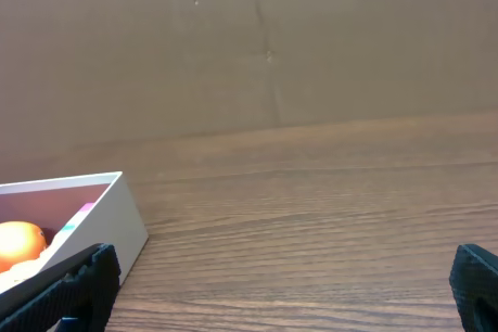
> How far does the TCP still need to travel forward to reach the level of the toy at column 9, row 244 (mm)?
202 mm forward.
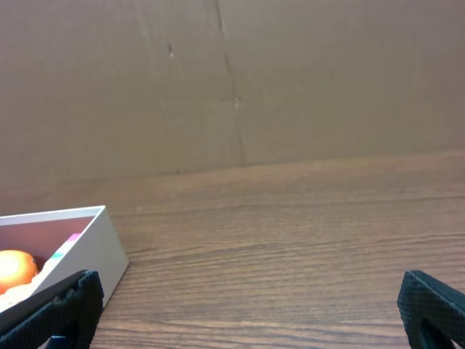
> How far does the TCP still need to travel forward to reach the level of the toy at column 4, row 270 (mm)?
202 mm forward.
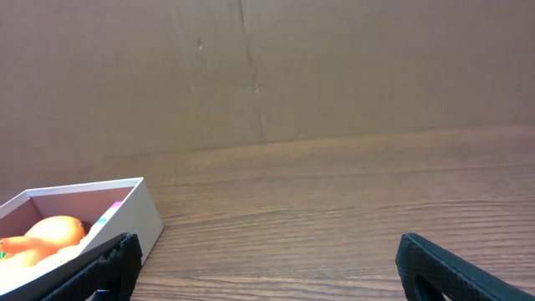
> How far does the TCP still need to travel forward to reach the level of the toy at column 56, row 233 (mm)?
202 mm forward.
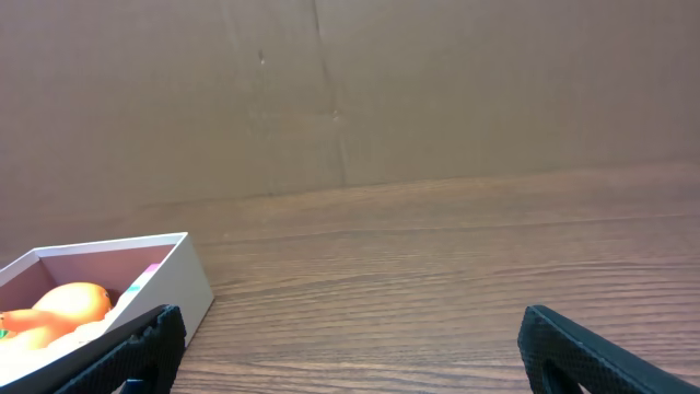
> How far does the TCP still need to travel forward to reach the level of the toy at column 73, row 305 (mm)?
202 mm forward.
